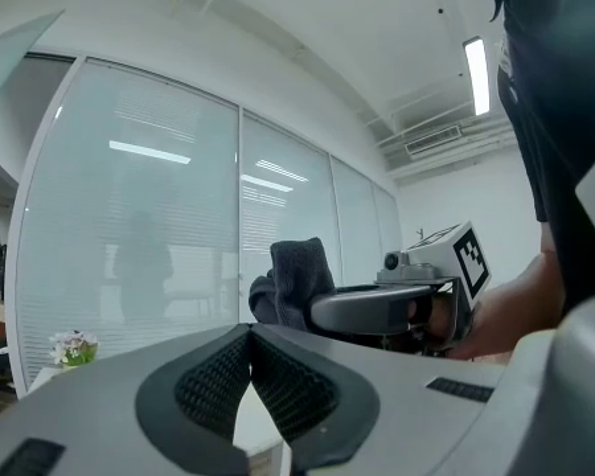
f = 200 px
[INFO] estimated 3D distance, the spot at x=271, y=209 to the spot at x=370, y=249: 141 centimetres.
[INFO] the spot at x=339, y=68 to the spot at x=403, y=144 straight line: 173 centimetres.
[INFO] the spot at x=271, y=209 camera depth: 128 centimetres.
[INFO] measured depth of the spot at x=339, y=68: 186 centimetres.
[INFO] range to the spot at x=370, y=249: 225 centimetres.
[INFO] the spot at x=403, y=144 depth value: 301 centimetres.
